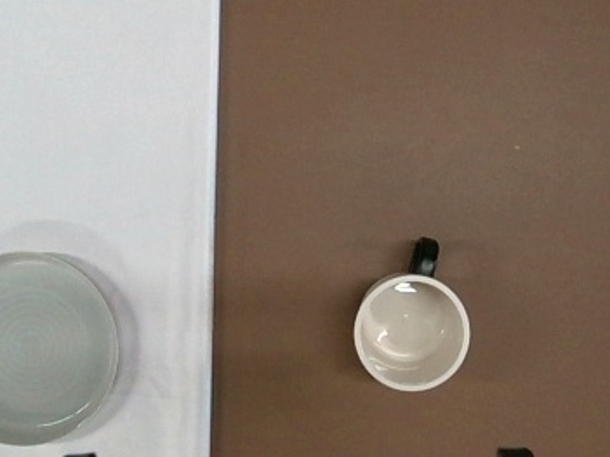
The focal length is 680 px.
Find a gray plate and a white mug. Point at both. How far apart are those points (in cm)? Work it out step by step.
Gray plate: pixel (21, 348), depth ≈ 64.1 cm
White mug: pixel (412, 334), depth ≈ 63.2 cm
Difference across the image ≈ 37.4 cm
Depth difference = 64.1 − 63.2 = 0.9 cm
Straight-line distance = √(difference across the image² + depth difference²) = √(37.4² + 0.9²) = 37.4 cm
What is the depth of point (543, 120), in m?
0.632
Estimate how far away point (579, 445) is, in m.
0.631
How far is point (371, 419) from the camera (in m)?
0.639
